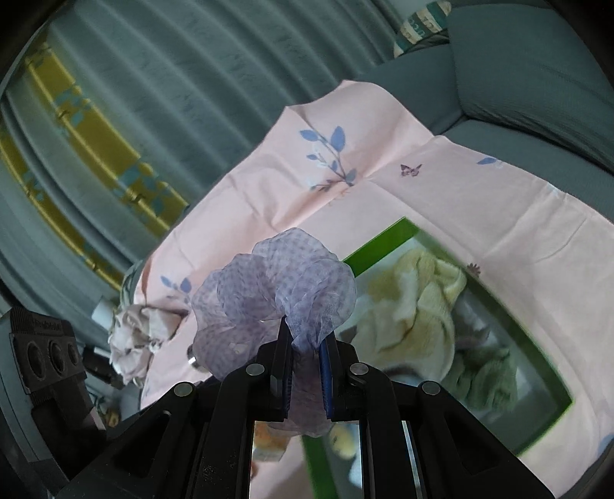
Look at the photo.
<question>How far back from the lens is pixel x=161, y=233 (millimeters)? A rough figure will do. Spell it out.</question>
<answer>Nine hundred ninety-two millimetres.</answer>
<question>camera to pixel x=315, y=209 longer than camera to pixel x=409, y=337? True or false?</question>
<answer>True.</answer>
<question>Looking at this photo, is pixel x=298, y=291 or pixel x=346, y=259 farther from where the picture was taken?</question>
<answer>Pixel x=346, y=259.</answer>
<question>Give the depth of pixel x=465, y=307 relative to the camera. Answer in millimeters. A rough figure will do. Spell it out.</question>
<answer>Two hundred eight millimetres.</answer>
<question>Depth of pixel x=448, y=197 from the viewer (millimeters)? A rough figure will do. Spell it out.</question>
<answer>Three hundred thirty-four millimetres.</answer>
